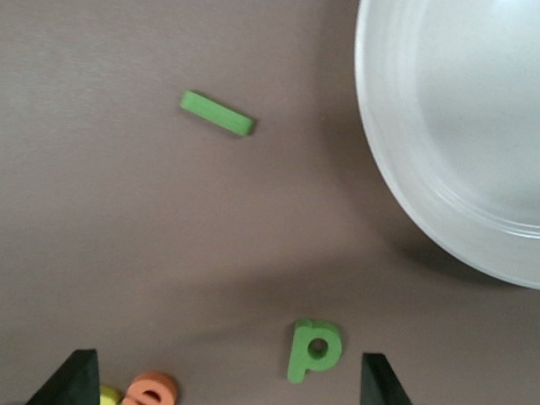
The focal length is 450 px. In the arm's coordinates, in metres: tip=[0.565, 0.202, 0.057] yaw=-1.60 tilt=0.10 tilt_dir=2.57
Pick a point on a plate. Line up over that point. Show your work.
Plate: at (495, 23)
Going straight down, the gripper lands at: (246, 295)
Error right in the image ≈ 0.108 m
Error up in the image ≈ 0.124 m
Image right, in the arm's axes = (cos(yaw), sin(yaw)) = (cos(-1.60), sin(-1.60)) = (-0.029, -1.000)
Image up, in the arm's axes = (-sin(yaw), cos(yaw)) = (1.000, -0.029)
Move = error right × image right + error up × image up = 0.108 × (-0.029, -1.000) + 0.124 × (1.000, -0.029) = (0.121, -0.112) m
Goal = tip + move = (0.565, 0.202) + (0.121, -0.112) = (0.686, 0.090) m
Distance to move = √(0.121² + (-0.112)²) = 0.165 m
Lined up before moving (within 0.02 m)? 0.165 ≥ 0.02, so no
